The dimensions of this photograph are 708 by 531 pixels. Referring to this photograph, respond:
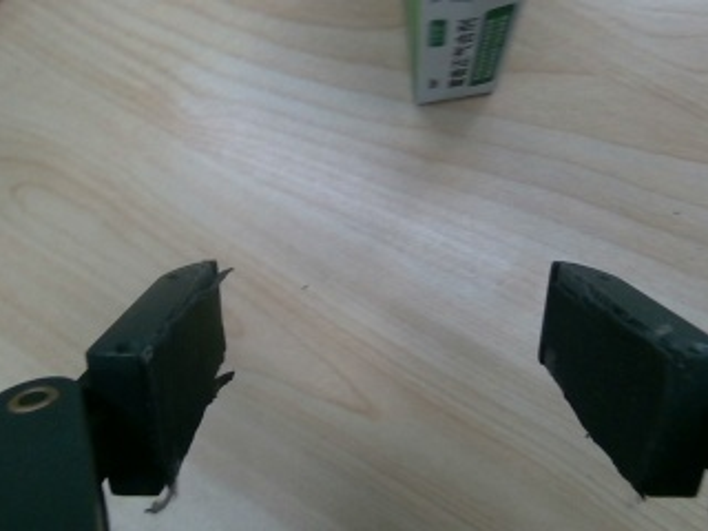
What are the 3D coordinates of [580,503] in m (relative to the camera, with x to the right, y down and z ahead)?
(0.066, 0.069, 0.140)

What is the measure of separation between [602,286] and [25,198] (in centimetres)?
18.9

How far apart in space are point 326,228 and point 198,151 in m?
0.056

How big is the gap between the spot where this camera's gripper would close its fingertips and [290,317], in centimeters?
5.3

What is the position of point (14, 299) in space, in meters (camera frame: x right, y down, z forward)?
(-0.121, 0.012, 0.166)

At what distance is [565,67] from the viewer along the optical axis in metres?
0.166

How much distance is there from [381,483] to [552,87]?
14.2 cm

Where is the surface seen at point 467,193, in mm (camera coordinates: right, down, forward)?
(38, -24, 161)

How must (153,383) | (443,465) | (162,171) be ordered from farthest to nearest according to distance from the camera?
(162,171) → (443,465) → (153,383)

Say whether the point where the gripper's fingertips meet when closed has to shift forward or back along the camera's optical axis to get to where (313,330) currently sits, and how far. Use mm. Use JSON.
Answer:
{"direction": "forward", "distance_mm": 43}

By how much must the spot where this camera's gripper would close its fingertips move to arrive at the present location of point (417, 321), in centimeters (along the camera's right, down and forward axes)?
(1.4, 0.9, 4.1)

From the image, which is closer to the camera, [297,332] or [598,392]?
[598,392]

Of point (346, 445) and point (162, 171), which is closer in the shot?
point (346, 445)

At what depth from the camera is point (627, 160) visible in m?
0.158

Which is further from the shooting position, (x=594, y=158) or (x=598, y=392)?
(x=594, y=158)

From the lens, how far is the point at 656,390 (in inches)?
2.74

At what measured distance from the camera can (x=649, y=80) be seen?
0.535ft

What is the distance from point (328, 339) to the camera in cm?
15.5

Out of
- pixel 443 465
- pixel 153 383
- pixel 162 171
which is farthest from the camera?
pixel 162 171

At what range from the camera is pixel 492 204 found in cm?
15.9

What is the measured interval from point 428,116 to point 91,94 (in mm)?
127

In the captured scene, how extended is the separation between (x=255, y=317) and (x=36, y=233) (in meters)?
0.088

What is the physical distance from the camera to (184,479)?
0.150 meters

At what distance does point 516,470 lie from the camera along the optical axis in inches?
5.63

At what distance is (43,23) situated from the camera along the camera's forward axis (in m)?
0.187

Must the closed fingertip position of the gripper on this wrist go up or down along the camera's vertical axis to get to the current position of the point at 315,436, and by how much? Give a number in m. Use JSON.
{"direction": "down", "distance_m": 0.045}

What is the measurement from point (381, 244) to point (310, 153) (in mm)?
41
